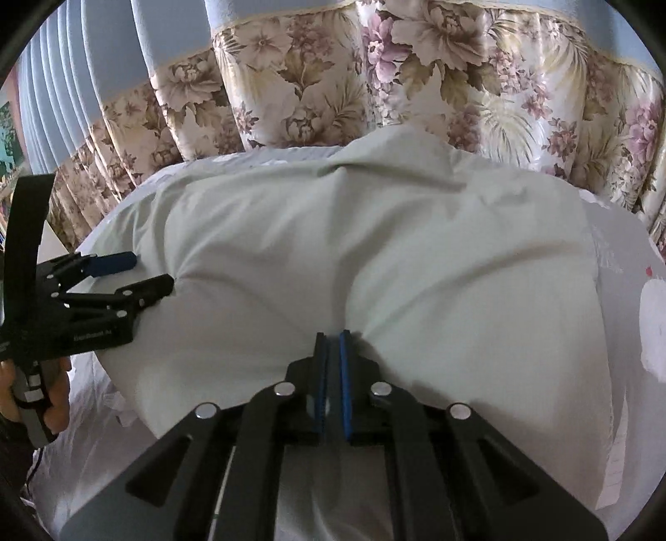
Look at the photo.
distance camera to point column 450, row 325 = 106 mm
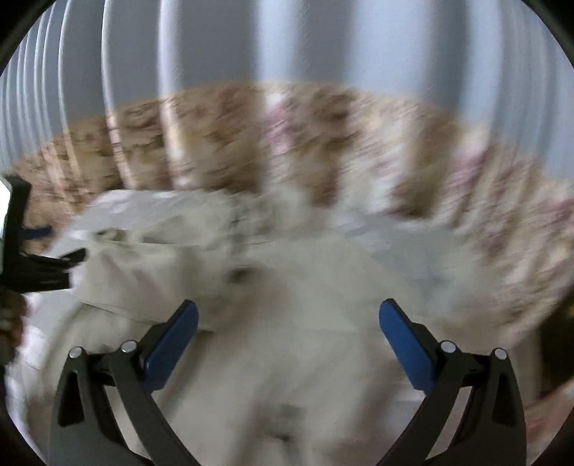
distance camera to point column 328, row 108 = 426 mm
